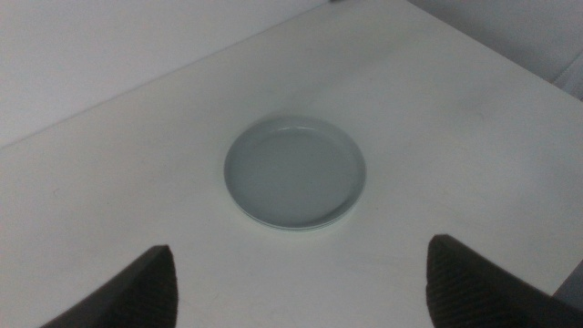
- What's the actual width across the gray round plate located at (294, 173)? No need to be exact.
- ~19 cm.
